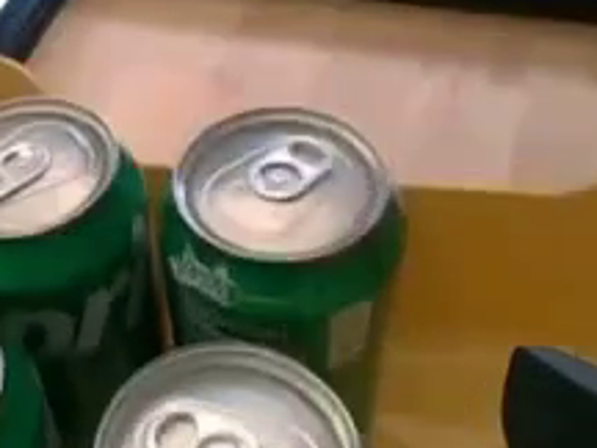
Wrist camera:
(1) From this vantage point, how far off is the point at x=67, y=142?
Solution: About 9.2 inches from the camera.
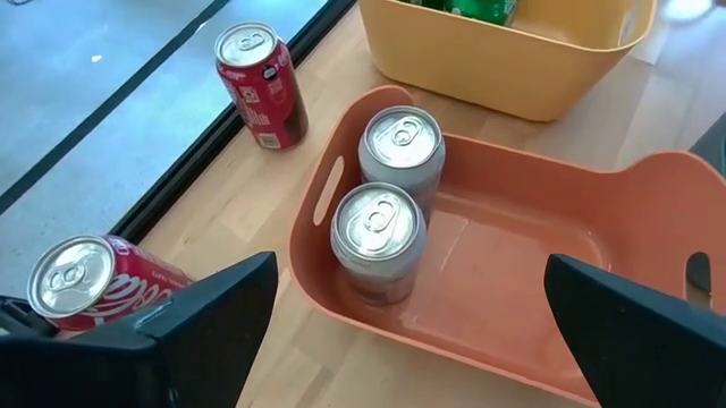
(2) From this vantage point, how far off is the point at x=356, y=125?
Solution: About 11.9 inches from the camera.
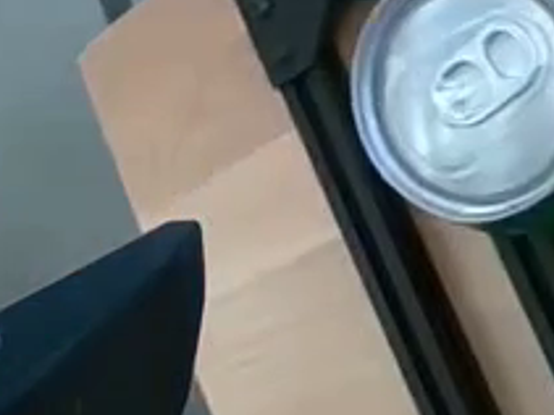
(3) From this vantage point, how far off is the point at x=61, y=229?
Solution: About 75.2 inches from the camera.
